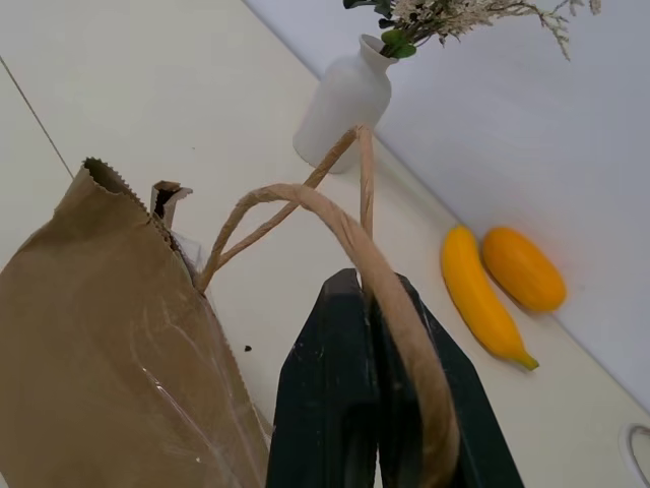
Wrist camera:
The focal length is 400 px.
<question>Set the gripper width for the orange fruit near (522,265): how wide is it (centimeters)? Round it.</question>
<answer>6cm.</answer>
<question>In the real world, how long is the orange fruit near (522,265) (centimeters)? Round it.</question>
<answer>12cm.</answer>
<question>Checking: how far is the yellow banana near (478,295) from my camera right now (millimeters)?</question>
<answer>406mm.</answer>
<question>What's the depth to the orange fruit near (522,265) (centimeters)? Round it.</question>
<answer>46cm.</answer>
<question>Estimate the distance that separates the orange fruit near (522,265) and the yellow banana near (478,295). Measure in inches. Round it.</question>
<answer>4in.</answer>
